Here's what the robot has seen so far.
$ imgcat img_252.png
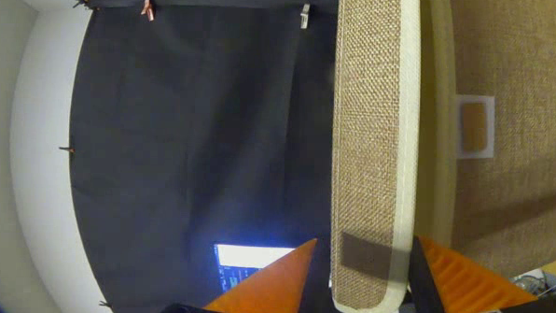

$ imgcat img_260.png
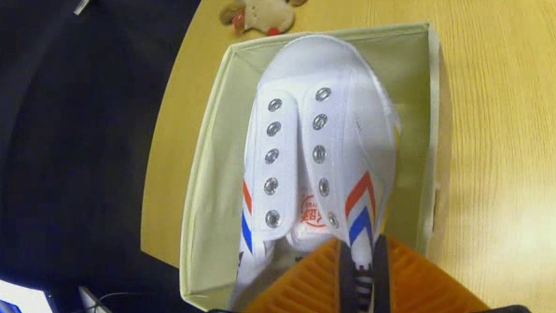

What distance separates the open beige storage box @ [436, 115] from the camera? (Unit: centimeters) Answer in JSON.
{"result_cm": 15.9}

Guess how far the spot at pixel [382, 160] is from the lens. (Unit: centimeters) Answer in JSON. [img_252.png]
{"result_cm": 12.3}

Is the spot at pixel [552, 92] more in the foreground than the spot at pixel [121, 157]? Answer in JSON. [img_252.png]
{"result": true}

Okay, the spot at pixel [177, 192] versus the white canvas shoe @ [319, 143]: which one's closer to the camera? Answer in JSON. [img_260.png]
{"result": "white canvas shoe @ [319, 143]"}

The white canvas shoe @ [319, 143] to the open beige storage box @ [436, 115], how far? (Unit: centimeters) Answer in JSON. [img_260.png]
{"result_cm": 7.7}

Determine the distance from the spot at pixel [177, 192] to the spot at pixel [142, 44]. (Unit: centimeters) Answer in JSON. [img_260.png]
{"result_cm": 71.4}

